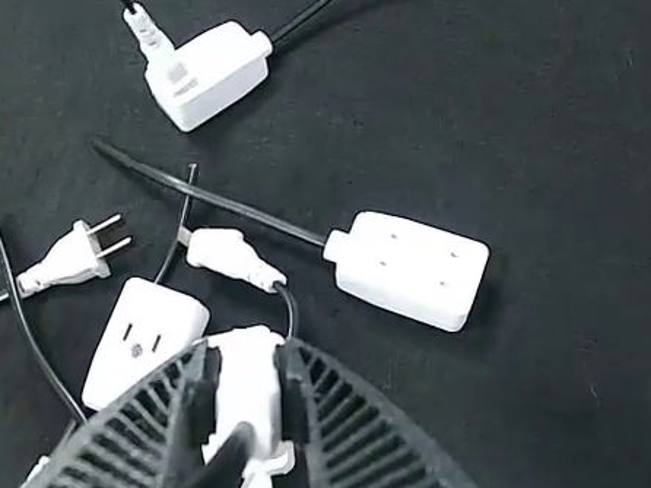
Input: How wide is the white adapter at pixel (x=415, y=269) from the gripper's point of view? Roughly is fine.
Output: About 32mm, judging by the image.
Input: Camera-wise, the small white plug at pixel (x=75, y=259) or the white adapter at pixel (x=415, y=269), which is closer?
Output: That would be the white adapter.
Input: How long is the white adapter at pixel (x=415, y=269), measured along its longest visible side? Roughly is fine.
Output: Maybe 56mm.
